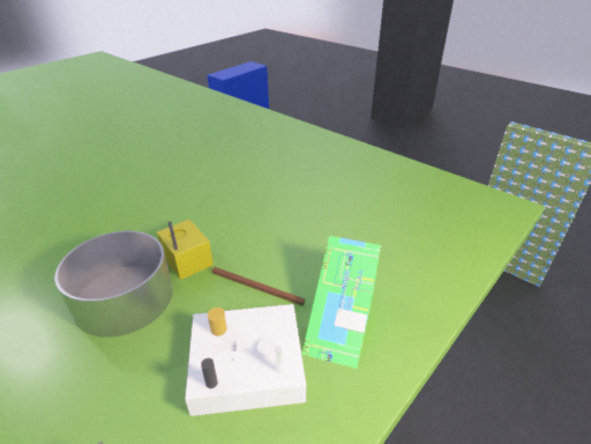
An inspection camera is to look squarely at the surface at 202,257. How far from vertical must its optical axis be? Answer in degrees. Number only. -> 90
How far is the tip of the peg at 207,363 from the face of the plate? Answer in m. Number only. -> 0.041
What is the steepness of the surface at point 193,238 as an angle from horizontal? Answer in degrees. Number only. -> 0
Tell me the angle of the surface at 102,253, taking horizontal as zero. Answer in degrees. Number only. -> 90
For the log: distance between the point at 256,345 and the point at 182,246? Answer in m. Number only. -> 0.229
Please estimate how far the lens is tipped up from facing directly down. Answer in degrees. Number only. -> 53
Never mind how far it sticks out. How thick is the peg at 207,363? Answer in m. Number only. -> 0.016
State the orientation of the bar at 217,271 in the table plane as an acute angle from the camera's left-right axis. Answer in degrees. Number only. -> 26
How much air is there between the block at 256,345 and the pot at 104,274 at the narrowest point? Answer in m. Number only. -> 0.070
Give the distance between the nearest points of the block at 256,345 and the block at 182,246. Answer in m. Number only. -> 0.119
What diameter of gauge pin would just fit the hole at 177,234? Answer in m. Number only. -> 0.031
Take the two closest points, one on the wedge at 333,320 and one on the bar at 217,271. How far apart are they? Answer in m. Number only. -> 0.023
